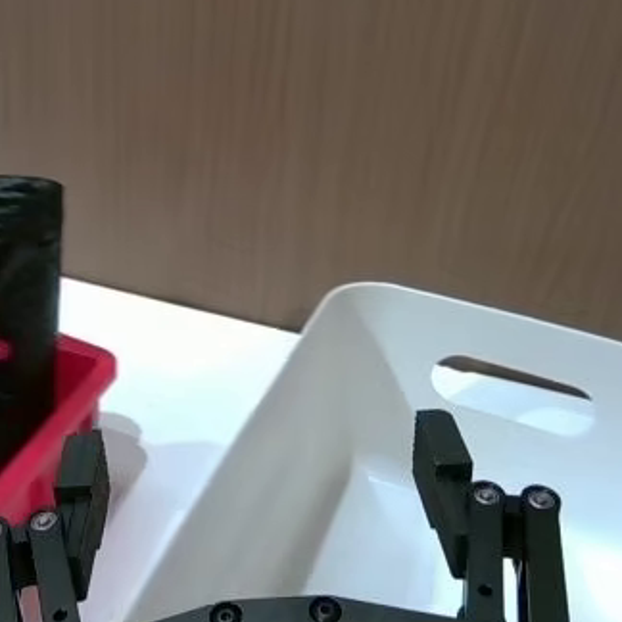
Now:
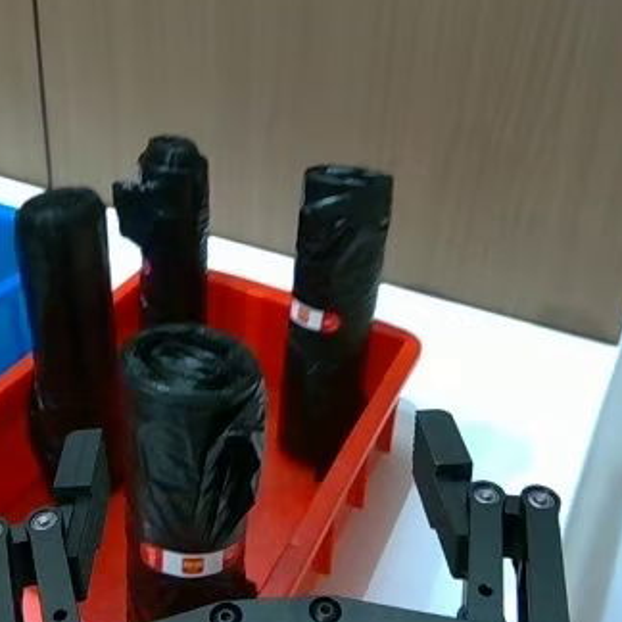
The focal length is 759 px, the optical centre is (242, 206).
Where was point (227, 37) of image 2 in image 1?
out of view
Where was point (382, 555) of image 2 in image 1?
hidden
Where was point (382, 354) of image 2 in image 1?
[70, 376]
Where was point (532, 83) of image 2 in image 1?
[255, 82]
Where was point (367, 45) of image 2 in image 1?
[91, 43]
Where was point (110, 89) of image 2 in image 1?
out of view
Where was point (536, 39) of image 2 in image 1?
[254, 37]
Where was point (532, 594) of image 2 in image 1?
on the gripper
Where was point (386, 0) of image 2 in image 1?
out of view
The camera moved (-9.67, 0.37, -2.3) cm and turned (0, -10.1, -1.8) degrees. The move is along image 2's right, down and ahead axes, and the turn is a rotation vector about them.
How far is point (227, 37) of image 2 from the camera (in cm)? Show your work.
Same point in image 1: out of view, so can't triangulate
Depth: about 59.0 cm
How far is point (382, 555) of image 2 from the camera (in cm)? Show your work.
Same point in image 1: hidden, so can't triangulate
Depth: about 37.4 cm
